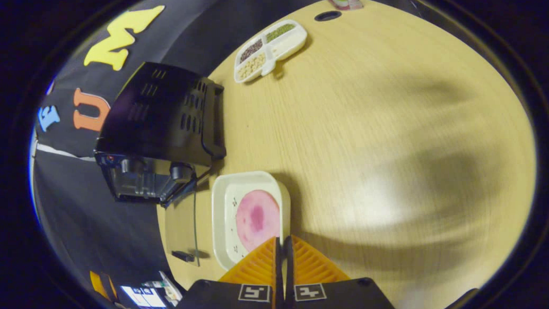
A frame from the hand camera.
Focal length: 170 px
> Tell me the distance between the spot at pixel x=339, y=229 and the pink food seen at x=258, y=220. (in inches)
3.4 inches
> How far is the white tray seen at x=220, y=216 from me, looking through this camera? (in inches)
8.5 inches
> How far off is the spot at pixel x=332, y=219 from whoever took this picture? (in inches)
5.2 inches
> Give the depth of the pink food seen at x=258, y=220 relative to the camera. (in inches)
6.5 inches
> Now find how far the spot at pixel x=222, y=168 is from the white tray seen at x=220, y=216. (in inches)
3.5 inches
